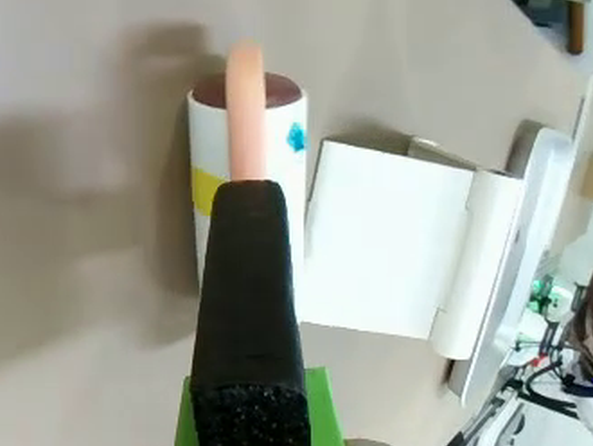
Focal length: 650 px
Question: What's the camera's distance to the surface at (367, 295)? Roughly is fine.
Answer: Measured from the camera, the surface at (367, 295) is 14 in away.

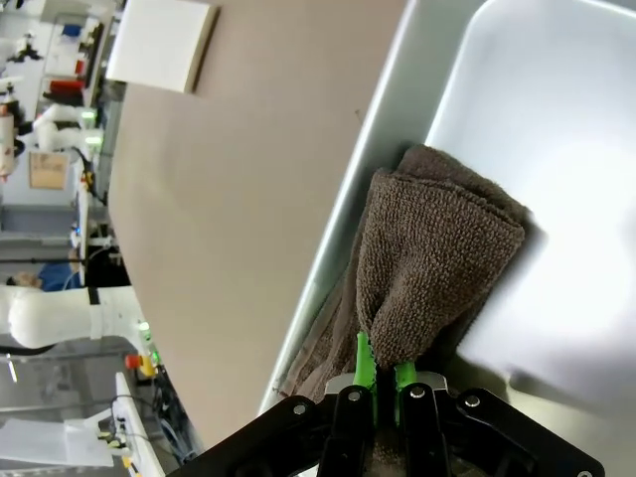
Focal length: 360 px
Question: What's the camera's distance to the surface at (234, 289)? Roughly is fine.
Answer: Measured from the camera, the surface at (234, 289) is 11 in away.

